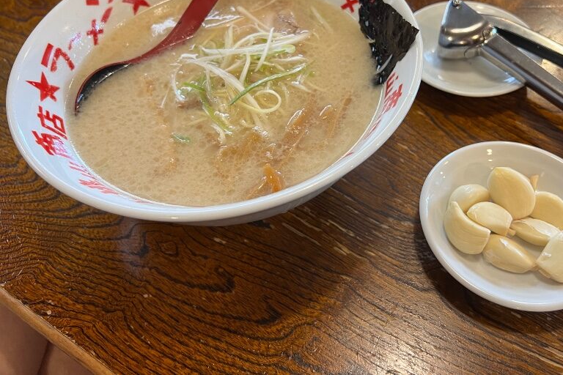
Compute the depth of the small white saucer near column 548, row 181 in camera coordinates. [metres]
0.325
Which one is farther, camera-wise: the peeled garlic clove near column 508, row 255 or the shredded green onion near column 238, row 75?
shredded green onion
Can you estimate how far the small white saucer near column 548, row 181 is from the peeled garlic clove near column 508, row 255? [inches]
2.3
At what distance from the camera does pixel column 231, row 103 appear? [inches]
13.6
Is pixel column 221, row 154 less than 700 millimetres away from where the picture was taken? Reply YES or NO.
YES
